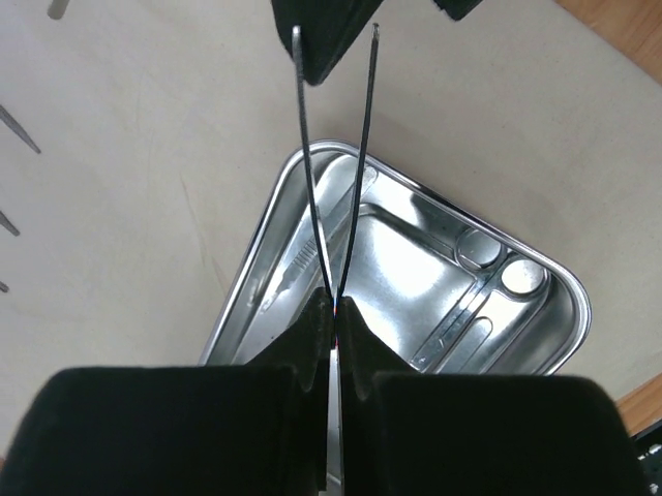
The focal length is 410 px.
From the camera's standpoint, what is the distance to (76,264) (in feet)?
1.064

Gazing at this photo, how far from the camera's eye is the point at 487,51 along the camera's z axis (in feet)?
0.632

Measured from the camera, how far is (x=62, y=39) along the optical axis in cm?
26.7

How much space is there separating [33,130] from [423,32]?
11.34 inches

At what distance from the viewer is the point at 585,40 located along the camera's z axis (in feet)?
0.588

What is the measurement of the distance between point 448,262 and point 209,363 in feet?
0.524

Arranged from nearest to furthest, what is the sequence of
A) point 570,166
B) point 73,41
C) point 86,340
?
point 570,166 < point 73,41 < point 86,340

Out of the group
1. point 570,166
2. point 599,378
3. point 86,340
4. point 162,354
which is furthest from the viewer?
point 86,340

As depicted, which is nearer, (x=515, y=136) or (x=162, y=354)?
(x=515, y=136)

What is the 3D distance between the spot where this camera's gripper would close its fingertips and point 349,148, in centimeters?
7.5

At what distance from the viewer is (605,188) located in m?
0.193

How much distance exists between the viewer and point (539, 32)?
184mm

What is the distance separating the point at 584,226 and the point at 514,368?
83 mm

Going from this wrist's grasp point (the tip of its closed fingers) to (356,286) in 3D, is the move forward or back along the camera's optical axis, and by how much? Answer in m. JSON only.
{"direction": "forward", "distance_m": 0.102}

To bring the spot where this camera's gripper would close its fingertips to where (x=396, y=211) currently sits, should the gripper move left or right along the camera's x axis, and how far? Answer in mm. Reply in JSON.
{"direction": "right", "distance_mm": 34}

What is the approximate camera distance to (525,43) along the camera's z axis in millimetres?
187

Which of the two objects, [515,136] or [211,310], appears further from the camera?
[211,310]

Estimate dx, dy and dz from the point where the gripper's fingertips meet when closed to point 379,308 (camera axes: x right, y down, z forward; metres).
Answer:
(0.027, 0.017, 0.101)

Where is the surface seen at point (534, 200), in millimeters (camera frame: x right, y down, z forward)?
(101, -26, 205)

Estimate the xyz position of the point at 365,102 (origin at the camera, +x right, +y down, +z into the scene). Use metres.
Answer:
(0.015, -0.079, 0.215)

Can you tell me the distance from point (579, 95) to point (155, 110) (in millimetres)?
243

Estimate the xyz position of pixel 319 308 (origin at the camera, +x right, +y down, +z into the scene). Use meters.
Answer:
(-0.005, 0.017, 0.122)

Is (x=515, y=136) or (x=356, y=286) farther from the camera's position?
(x=356, y=286)

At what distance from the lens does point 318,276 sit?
0.257m

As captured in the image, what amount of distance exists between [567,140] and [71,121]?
31.6 cm

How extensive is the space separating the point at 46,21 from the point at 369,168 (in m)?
0.241

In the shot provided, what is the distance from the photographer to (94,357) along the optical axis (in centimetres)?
35.0
